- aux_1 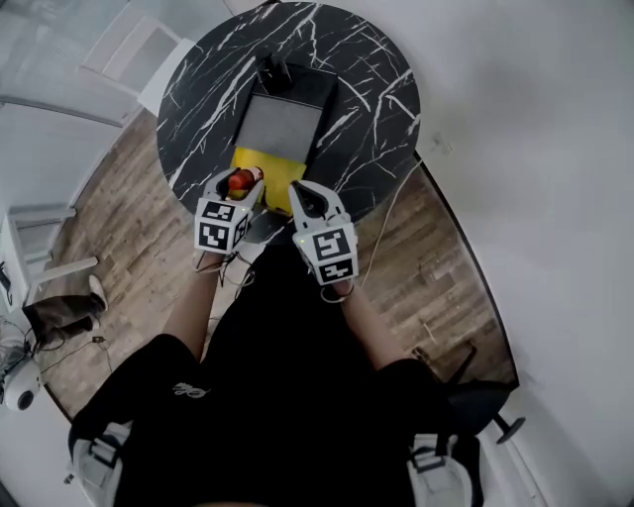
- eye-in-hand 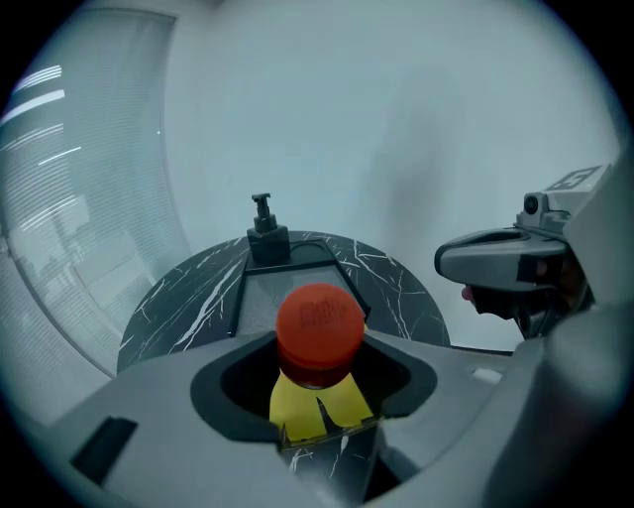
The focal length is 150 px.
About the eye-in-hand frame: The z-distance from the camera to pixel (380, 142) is 47.2 cm.
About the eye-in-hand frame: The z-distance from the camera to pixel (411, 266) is 64.8 cm.
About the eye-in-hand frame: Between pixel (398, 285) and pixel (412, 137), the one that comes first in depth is pixel (398, 285).
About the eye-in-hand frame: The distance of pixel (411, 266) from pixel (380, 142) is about 56.2 cm.
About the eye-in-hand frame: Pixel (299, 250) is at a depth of 36.2 cm.
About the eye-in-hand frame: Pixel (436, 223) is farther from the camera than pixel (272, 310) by 30.8 cm.
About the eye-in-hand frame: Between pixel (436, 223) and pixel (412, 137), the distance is 36.3 cm.
